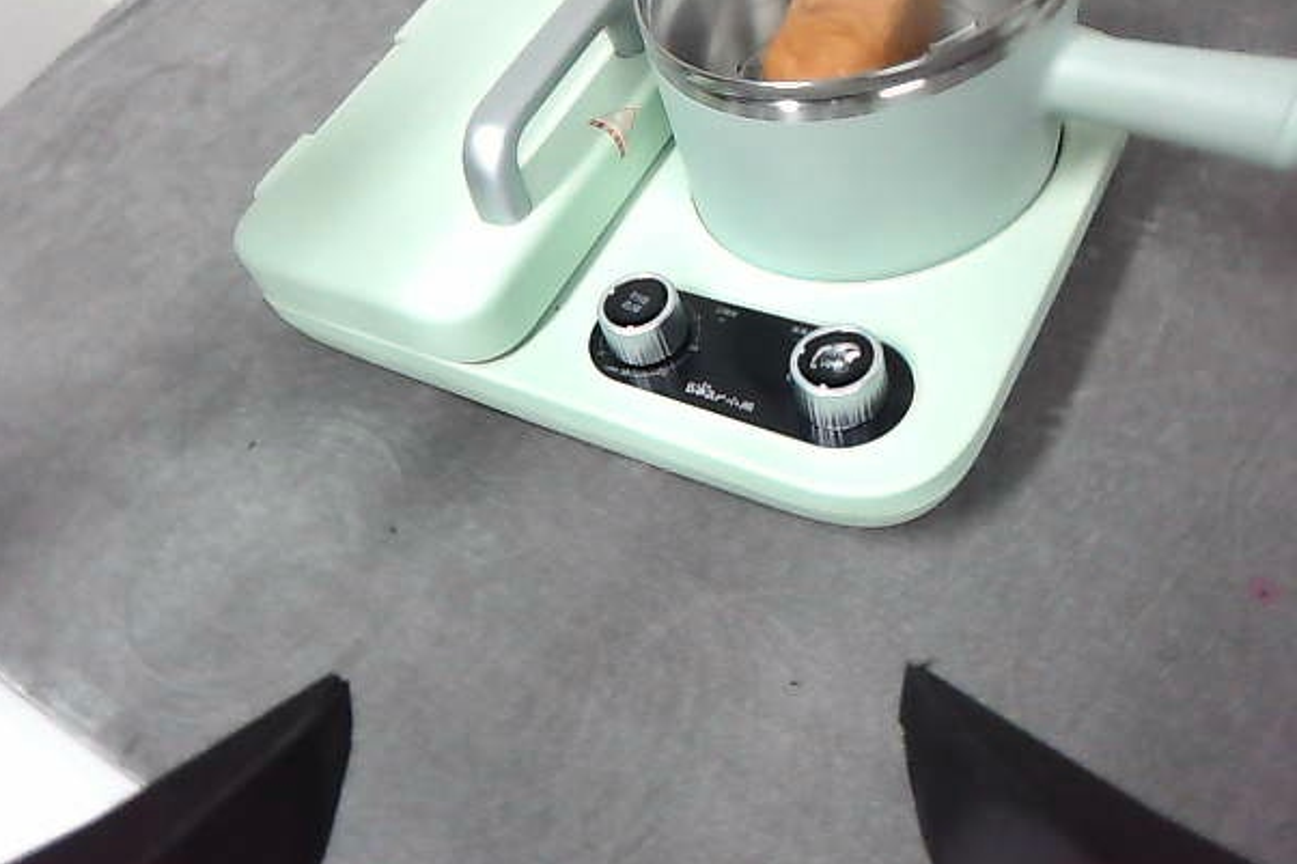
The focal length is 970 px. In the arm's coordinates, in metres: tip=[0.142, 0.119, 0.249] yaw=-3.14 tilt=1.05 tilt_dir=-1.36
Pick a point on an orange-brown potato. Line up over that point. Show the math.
Orange-brown potato: pixel (849, 22)
Going straight down, the gripper lands: below the picture
Offset right in the picture ≈ 0.051 m
Offset up in the picture ≈ 0.283 m
Picture right, in the arm's axes = (cos(yaw), sin(yaw)) = (cos(-3.14), sin(-3.14)) = (-1.000, -0.002)
Picture up, in the arm's axes = (-sin(yaw), cos(yaw)) = (0.002, -1.000)
Move = offset right × picture right + offset up × picture up = 0.051 × (-1.000, -0.002) + 0.283 × (0.002, -1.000) = (-0.050, -0.283) m
Target = tip + move = (0.142, 0.119) + (-0.050, -0.283) = (0.092, -0.164) m
Distance to move = √((-0.050)² + (-0.283)²) = 0.287 m
Lined up before moving (within 0.02 m)? 0.287 ≥ 0.02, so no
